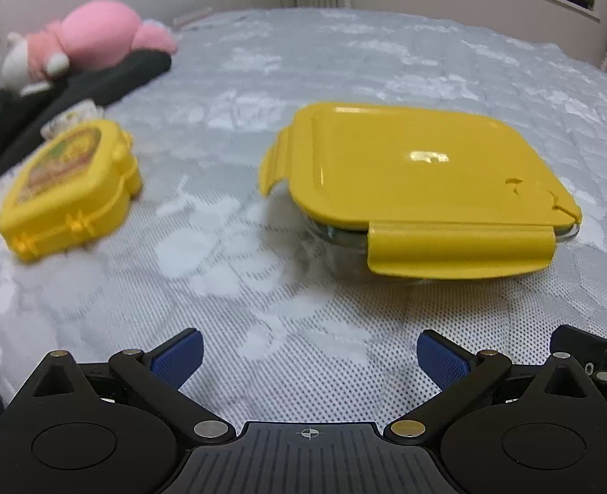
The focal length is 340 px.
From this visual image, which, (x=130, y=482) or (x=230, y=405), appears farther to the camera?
(x=230, y=405)

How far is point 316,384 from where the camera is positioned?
17.4 cm

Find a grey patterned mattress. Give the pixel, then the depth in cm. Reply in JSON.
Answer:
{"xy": [353, 66], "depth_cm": 51.6}

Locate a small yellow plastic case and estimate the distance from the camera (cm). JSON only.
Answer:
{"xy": [69, 188], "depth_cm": 23.2}

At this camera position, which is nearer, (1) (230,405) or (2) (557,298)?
(1) (230,405)

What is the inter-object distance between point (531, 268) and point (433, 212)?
69 millimetres

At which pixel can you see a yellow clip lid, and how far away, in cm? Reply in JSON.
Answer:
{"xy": [421, 183], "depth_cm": 18.5}

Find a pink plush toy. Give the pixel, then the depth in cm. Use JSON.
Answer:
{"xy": [93, 35], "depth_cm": 56.4}

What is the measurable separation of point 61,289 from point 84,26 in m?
0.737

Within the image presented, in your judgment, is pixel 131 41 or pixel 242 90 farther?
pixel 131 41

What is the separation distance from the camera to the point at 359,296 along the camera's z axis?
0.693ft

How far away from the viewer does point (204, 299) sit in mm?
216

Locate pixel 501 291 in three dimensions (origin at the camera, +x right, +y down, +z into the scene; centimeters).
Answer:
(13.9, 3.1, 20.5)

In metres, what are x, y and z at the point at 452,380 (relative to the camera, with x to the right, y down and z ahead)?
(0.052, 0.047, 0.103)

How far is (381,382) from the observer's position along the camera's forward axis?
17.2 centimetres

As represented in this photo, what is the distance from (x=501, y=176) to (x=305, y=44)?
0.616 m

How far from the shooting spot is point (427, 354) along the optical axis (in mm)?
126

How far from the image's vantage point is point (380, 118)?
23.5 cm

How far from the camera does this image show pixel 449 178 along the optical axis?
189mm

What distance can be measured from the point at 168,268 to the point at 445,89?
460mm

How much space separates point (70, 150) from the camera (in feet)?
0.923
